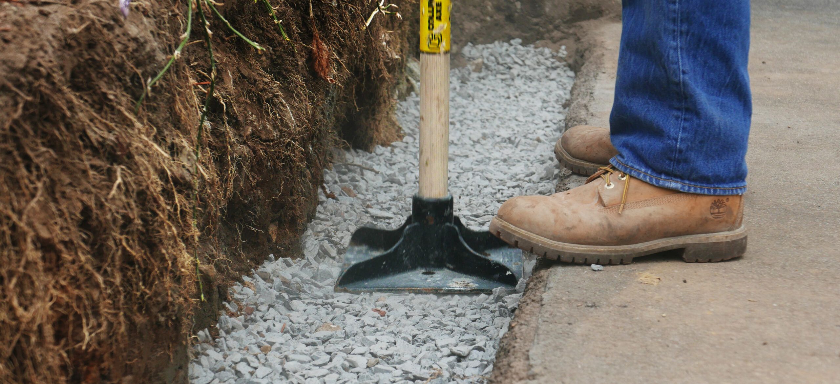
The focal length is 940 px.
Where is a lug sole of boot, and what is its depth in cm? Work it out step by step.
Location: (626, 252)
Edge pixels: (490, 229), (744, 250)
Apparent size = √((744 − 490)² + (250 − 229)²) = 255 px
True size ≈ 30.9 cm
Distance = focal length × true size / apparent size = 940 × 30.9 / 255 = 113.9 cm
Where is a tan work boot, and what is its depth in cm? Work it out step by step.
Location: (623, 222)
Edge pixels: (492, 219), (744, 229)
Apparent size = √((744 − 492)² + (229 − 219)²) = 252 px
True size ≈ 30.5 cm
Distance = focal length × true size / apparent size = 940 × 30.5 / 252 = 113.8 cm
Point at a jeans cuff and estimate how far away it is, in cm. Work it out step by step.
Location: (674, 183)
Edge pixels: (610, 163), (743, 193)
Apparent size = √((743 − 610)² + (193 − 163)²) = 136 px
True size ≈ 16.3 cm
Distance = focal length × true size / apparent size = 940 × 16.3 / 136 = 112.7 cm
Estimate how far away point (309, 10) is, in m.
1.316
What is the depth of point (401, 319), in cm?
123.3
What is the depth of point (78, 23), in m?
0.847
